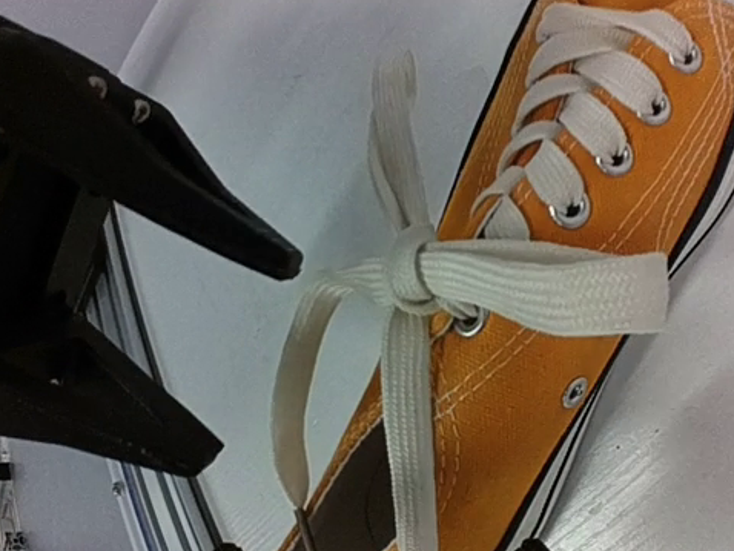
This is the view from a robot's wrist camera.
Based on this photo, what's the distance between the point at 578,198 and the point at 40,465?
[A] 2.396m
[B] 1.244m
[C] 0.335m
[D] 0.646m
[D] 0.646m
What's the distance to the point at 622,175 from the camera position?
[A] 0.449m
[B] 0.111m
[C] 0.223m
[B] 0.111m
Of the point at 676,424 and the point at 578,198, which sits deeper in the scene?
[A] the point at 578,198
[B] the point at 676,424
[B] the point at 676,424
So is the point at 40,465 further from the camera than 1m, would you say?
[A] No
[B] Yes
[A] No
Estimate the real-world distance between the point at 676,424 and the point at 622,175.
[A] 0.201m
[B] 0.049m
[C] 0.125m
[D] 0.078m
[D] 0.078m
Given 0.1m, is the point at 66,289 nearer the camera than that?
[A] Yes
[B] No
[B] No
